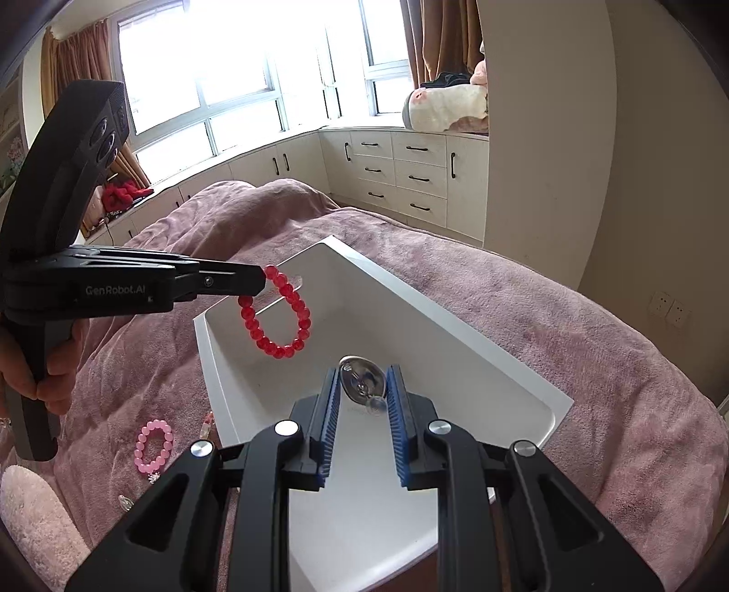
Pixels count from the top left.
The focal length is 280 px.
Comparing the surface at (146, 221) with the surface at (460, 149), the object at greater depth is the surface at (146, 221).
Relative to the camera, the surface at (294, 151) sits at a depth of 1.74 m.
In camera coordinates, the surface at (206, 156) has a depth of 1.83 m.
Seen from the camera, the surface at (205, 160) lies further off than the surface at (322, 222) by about 1.28 m.
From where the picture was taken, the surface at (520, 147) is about 0.62 m away.
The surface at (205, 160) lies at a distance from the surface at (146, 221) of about 0.90 m.
